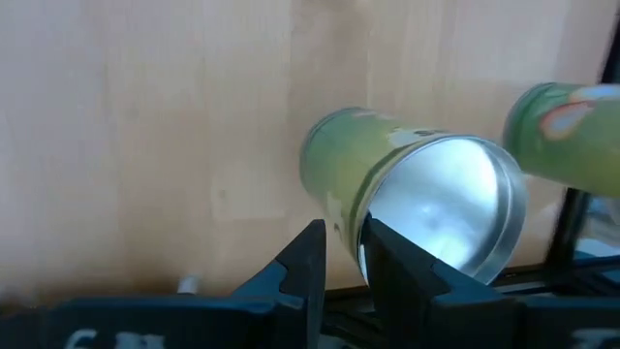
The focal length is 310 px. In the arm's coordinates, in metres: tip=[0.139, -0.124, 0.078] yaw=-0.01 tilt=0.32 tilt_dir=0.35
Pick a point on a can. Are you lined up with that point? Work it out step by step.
Can: at (563, 122)
Where the gripper would land: (335, 226)
Gap right in the image ≈ 0.160 m
Gap up in the image ≈ 0.032 m
Image right, in the arm's axes = (cos(yaw), sin(yaw)) = (cos(-0.01), sin(-0.01)) = (1.000, -0.010)
Image up, in the arm's axes = (-sin(yaw), cos(yaw)) = (0.010, 1.000)
Move = gap right × image right + gap up × image up = 0.160 × (1.000, -0.010) + 0.032 × (0.010, 1.000) = (0.160, 0.030) m
Goal = tip + move = (0.139, -0.124) + (0.160, 0.030) = (0.299, -0.094) m
Distance to move = √(0.160² + 0.030²) = 0.163 m
Lined up (within 0.02 m)? 0.163 ≥ 0.02, so no
